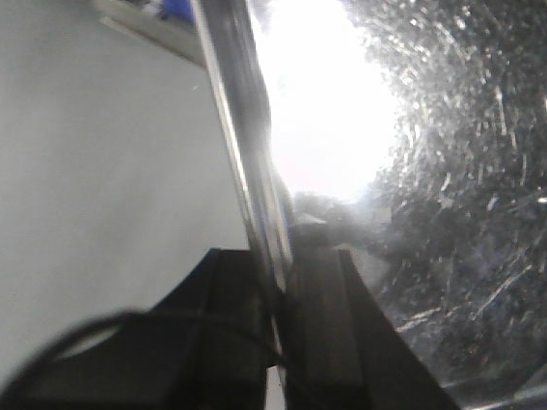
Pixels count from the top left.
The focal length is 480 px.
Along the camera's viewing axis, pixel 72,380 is 6.2 cm out.
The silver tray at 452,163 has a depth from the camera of 15.1 cm.
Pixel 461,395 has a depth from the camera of 18.1 cm.
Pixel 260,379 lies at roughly 8.3 cm from the camera.
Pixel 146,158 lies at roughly 110.5 cm from the camera.
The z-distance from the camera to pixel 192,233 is 115.0 cm.
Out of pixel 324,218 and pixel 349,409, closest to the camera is pixel 349,409.
